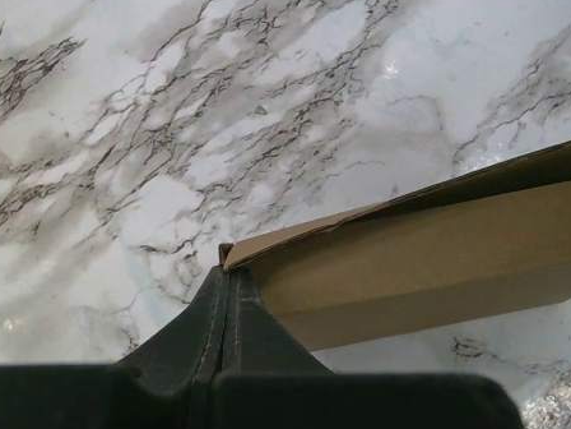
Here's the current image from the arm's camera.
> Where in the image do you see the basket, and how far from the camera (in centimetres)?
Not in the image
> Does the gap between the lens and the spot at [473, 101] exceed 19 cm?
Yes
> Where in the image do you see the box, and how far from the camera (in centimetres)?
[456, 257], 14.7 cm
